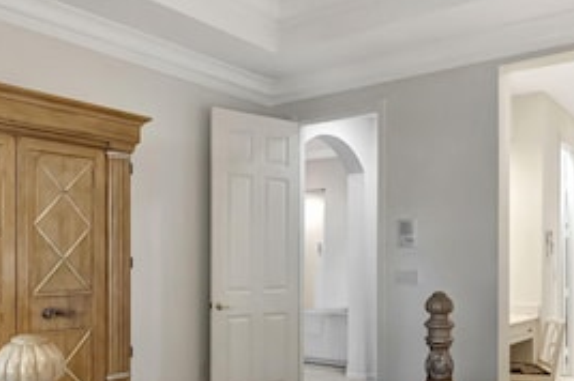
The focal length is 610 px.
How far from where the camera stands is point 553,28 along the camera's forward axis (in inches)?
146

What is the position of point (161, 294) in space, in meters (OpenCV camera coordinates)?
(-0.85, 0.74, 4.28)

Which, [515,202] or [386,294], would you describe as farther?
[515,202]

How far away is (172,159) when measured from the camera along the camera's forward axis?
4.44 meters

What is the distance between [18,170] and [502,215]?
2.81 meters

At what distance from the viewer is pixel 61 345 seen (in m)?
3.06

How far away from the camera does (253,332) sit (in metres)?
4.62

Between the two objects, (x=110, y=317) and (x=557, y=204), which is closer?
(x=110, y=317)

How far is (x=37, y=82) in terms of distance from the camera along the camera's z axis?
12.3 ft

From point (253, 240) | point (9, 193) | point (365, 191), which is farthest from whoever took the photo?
point (365, 191)

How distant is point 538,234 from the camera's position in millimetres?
5220

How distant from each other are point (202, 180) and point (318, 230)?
126 inches

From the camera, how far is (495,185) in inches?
155

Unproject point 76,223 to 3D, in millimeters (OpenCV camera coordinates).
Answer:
(-1062, 186, 3221)

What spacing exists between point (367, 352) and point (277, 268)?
6.39ft

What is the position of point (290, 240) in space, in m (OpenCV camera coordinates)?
(0.04, 0.42, 4.94)

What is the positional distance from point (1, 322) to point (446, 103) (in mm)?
3008

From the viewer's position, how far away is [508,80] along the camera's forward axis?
410 centimetres

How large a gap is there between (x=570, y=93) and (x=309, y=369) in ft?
12.8

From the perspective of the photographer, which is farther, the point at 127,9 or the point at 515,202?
the point at 515,202

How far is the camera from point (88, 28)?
3959mm

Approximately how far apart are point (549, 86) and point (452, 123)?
5.29ft

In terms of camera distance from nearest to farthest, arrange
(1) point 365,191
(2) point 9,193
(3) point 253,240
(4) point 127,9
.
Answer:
(2) point 9,193
(4) point 127,9
(3) point 253,240
(1) point 365,191
